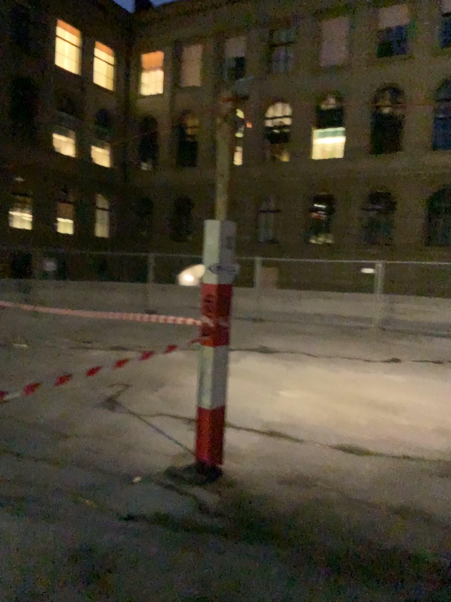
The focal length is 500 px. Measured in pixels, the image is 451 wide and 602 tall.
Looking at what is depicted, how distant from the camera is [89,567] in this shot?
269 cm

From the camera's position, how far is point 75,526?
309 centimetres

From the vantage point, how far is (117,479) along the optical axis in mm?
3766

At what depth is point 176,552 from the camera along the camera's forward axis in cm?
286

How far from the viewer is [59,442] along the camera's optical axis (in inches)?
179

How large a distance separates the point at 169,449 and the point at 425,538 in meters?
2.22

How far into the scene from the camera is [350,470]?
4.17m

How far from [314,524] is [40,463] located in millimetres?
2246

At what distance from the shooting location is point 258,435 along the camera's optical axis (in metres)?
4.81

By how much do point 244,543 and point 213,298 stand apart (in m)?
1.77

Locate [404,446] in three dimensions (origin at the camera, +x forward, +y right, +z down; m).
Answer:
(4.58, 1.63, 1.39)

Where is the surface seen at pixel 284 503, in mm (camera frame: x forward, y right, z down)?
(3598, 426, 1491)

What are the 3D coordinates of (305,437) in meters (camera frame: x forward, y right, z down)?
(4.80, 0.77, 1.36)

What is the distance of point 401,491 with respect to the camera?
150 inches

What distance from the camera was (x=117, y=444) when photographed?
4.54 m
